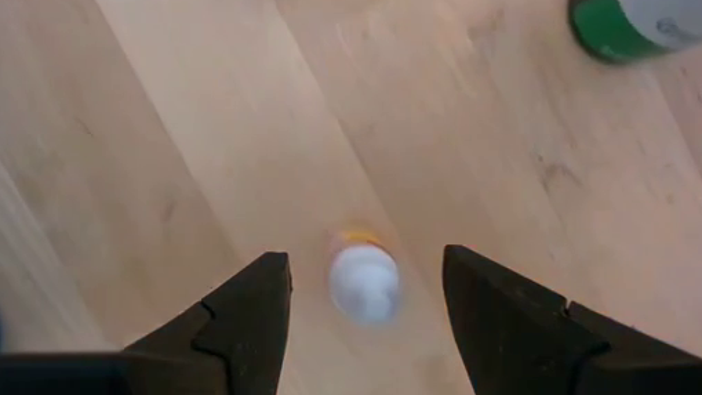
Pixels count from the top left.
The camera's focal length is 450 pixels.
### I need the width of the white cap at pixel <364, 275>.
about 0.6 inches

